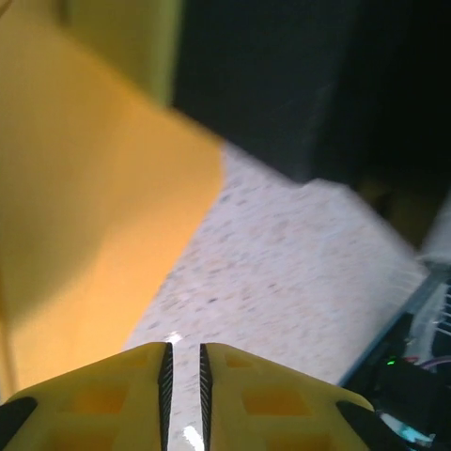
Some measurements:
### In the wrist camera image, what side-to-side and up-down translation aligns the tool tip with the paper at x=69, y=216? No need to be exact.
Left by 4 cm and up by 2 cm.

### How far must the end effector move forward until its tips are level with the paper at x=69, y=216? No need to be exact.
Around 3 cm.

